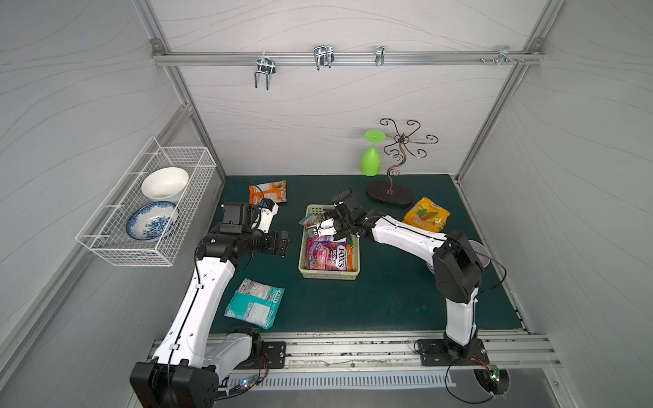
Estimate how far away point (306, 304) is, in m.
0.870
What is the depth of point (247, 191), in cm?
117.1
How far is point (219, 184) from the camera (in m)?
1.245
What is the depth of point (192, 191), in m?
0.688
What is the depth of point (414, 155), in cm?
85.5
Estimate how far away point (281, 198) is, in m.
1.139
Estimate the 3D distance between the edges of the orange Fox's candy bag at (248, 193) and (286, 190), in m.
0.175
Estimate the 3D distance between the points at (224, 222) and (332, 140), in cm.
69.3
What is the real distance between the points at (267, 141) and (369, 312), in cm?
80.4
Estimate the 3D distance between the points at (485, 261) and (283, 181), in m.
0.907
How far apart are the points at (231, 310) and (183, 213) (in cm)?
37.4
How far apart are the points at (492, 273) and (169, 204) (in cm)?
111.7
